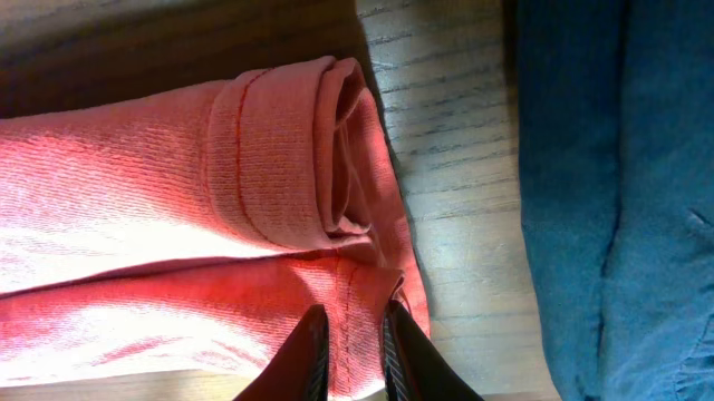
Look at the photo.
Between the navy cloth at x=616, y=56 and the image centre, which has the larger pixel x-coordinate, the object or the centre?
the object
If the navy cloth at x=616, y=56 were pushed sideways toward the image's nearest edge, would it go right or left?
right
